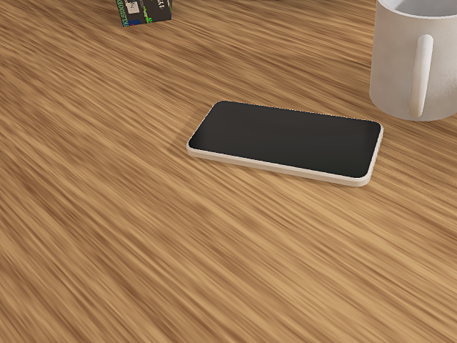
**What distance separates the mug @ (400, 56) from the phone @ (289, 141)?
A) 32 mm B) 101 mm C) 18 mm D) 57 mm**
B

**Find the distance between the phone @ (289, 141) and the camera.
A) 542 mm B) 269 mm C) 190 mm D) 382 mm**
D

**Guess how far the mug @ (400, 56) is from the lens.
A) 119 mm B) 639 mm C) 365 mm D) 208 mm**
C

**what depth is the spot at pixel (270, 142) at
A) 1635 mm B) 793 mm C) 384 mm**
C

